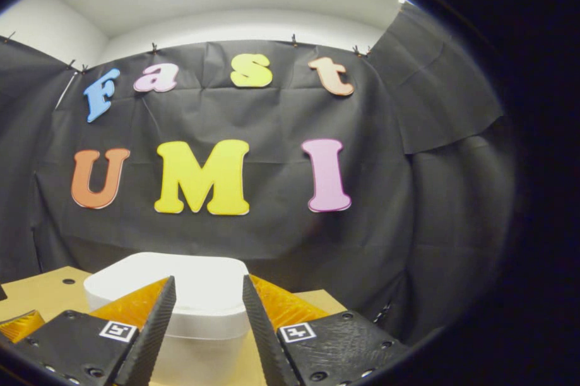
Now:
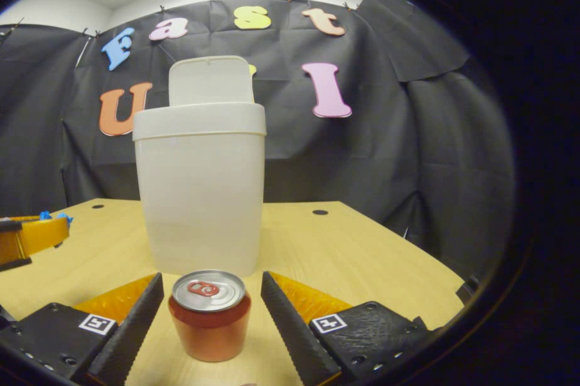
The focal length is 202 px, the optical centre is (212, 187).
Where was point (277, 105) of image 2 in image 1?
[268, 197]
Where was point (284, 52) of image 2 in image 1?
[283, 121]
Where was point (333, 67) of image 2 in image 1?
[337, 144]
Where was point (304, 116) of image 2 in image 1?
[297, 211]
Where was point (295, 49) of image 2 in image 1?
[295, 117]
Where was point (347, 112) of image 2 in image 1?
[345, 204]
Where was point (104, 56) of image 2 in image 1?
[85, 101]
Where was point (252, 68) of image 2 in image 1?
[244, 146]
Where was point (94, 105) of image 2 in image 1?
[68, 162]
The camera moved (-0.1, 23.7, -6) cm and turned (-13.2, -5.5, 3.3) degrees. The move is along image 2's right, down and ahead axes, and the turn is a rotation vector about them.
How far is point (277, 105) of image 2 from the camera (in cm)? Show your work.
Match in image 1: (268, 197)
Lens distortion: too large to triangulate
Depth by eye: about 72.3 cm
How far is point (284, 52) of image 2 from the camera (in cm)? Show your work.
Match in image 1: (283, 121)
Lens distortion: too large to triangulate
Depth by eye: about 67.9 cm
